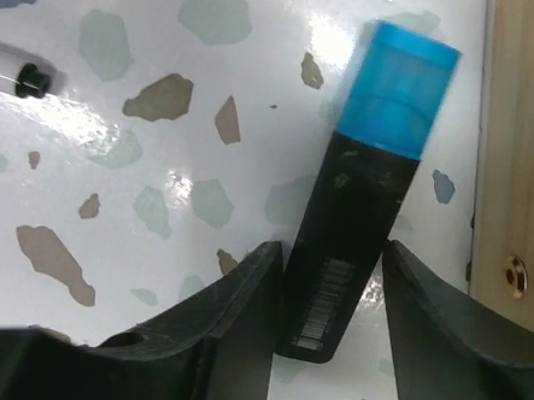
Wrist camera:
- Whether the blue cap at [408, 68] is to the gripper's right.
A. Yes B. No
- A
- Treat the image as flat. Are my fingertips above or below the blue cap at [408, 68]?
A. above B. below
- B
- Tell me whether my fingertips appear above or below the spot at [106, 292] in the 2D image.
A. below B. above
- B
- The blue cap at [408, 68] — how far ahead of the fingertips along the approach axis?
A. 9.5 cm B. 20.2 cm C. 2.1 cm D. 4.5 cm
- C
